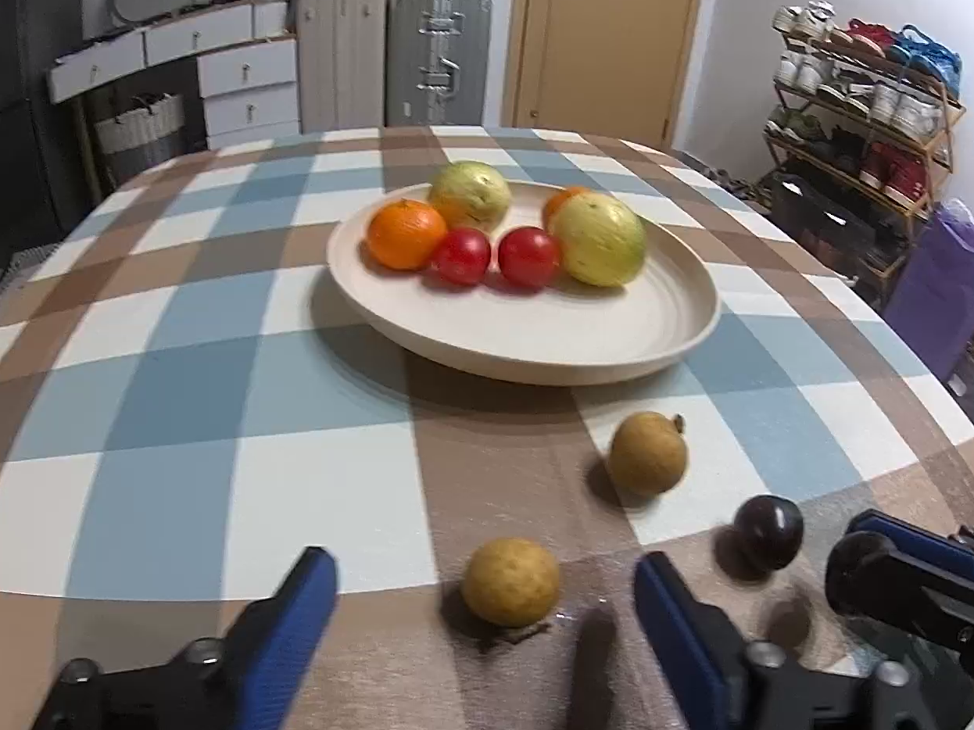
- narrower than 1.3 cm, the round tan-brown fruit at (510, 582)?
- No.
